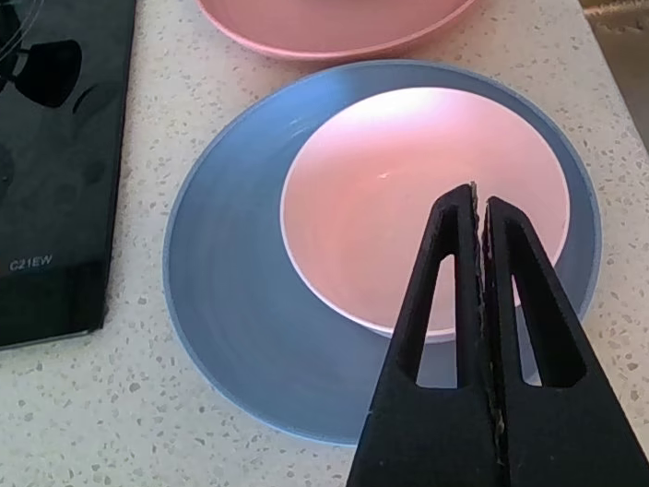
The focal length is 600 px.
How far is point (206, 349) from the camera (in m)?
0.252
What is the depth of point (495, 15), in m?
0.371
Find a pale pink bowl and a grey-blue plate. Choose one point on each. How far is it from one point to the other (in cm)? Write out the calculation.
Pale pink bowl: at (395, 172), depth: about 29.2 cm
Grey-blue plate: at (230, 311), depth: about 26.8 cm
Offset across the image: about 9.9 cm
Depth offset = 29.2 - 26.8 = 2.4 cm
Distance = sqrt(offset across the image^2 + depth offset^2) = sqrt(9.9^2 + 2.4^2) = 10.2 cm
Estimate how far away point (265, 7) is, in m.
0.372
